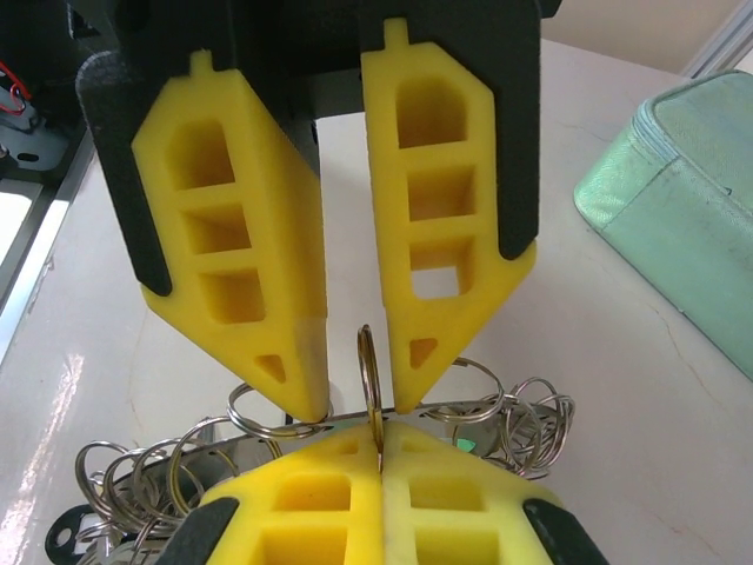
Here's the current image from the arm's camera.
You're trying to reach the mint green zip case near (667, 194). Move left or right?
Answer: right
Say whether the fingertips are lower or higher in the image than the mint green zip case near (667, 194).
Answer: Lower
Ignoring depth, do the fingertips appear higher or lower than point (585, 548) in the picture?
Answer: Higher
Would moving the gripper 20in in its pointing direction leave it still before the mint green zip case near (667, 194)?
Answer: No
